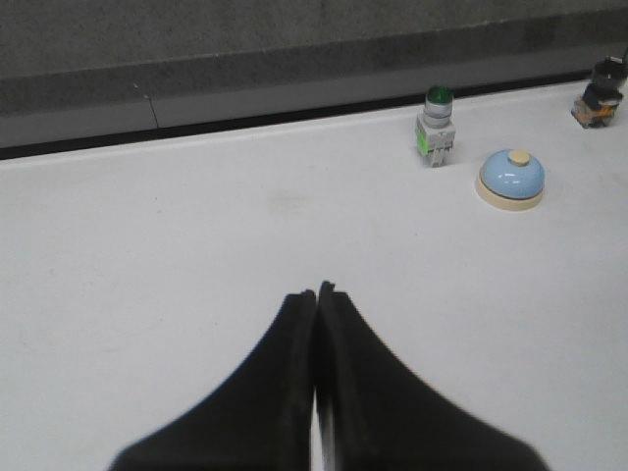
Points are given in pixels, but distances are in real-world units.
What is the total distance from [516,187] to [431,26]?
20.2 centimetres

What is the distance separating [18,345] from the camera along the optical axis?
378 mm

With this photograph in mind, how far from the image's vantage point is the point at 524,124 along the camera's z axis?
562 millimetres

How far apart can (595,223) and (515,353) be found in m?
0.173

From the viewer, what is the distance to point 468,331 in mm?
383

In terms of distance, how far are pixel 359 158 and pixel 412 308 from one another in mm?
192

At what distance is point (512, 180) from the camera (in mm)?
456

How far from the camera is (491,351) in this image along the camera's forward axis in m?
0.371

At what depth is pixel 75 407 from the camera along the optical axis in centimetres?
34.4

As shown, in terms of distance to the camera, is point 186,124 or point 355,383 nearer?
point 355,383

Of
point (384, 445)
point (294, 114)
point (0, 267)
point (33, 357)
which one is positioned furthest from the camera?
point (294, 114)

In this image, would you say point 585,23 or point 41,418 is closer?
point 41,418

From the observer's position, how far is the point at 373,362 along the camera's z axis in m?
0.084

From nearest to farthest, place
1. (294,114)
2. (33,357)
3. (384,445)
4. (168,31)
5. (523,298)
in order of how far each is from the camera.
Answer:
(384,445) < (33,357) < (523,298) < (168,31) < (294,114)

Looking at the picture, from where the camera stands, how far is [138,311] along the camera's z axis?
0.398 metres

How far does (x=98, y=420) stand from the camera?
1.108ft

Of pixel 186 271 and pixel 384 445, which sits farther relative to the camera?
pixel 186 271

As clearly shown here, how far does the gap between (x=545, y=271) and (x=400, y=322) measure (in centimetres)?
14.0

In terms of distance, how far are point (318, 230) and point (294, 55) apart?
190 millimetres

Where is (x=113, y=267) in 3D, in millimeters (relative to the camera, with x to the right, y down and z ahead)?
(-179, 48, 429)

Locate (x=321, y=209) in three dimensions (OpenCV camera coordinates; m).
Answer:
(0.007, -0.004, 0.476)

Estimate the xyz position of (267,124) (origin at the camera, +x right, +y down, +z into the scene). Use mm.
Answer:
(-58, -109, 585)

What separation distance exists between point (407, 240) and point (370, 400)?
384mm
